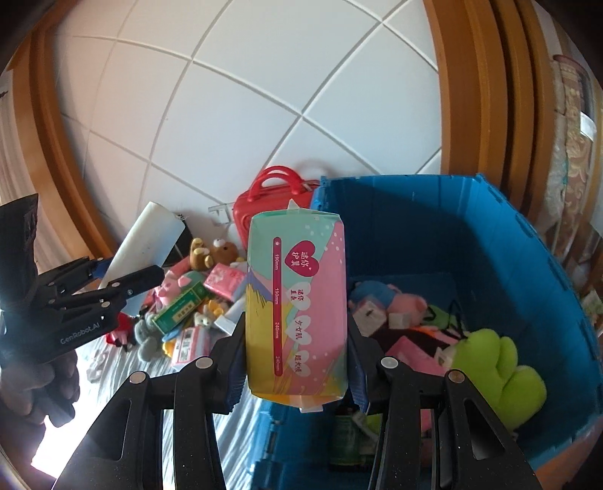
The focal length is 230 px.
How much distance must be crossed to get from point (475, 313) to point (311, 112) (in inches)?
24.96

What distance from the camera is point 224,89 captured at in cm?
50.3

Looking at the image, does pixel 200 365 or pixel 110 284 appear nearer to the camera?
pixel 200 365

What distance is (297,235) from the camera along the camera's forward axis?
102 mm

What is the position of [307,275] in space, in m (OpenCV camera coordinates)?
(0.004, 0.010, 0.098)

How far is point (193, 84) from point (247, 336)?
0.70 meters

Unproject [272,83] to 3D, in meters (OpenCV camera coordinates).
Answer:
(-0.070, -0.447, 0.491)

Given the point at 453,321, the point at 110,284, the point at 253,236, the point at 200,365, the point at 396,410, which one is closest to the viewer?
the point at 396,410

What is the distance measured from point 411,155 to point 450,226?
0.762 ft

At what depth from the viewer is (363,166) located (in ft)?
1.98

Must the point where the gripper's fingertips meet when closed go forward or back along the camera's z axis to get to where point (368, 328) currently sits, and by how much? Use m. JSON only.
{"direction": "forward", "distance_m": 0.216}

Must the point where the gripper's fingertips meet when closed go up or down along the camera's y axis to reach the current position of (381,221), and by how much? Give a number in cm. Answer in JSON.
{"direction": "up", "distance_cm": 10.5}

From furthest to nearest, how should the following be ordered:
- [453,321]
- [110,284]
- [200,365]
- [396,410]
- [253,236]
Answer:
[453,321] → [110,284] → [253,236] → [200,365] → [396,410]

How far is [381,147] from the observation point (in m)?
0.56

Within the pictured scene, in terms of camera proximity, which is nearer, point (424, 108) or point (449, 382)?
point (449, 382)

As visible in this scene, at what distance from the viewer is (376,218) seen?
1.603ft

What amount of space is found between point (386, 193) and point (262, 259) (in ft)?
1.40

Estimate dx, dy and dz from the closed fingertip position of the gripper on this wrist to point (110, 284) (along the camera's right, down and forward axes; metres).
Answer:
(-0.182, -0.006, 0.036)

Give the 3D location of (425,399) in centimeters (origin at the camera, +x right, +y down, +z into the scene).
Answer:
(4.5, 5.2, 6.1)

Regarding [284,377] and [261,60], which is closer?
[284,377]

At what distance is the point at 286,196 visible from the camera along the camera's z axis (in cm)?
59.5

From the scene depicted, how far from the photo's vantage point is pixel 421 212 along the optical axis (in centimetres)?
45.7

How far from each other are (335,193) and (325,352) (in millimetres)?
419

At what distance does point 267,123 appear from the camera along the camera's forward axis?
56.6 centimetres

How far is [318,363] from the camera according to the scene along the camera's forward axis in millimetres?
90

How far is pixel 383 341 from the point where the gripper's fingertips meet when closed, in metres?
0.25

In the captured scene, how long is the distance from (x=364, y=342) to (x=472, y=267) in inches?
18.80
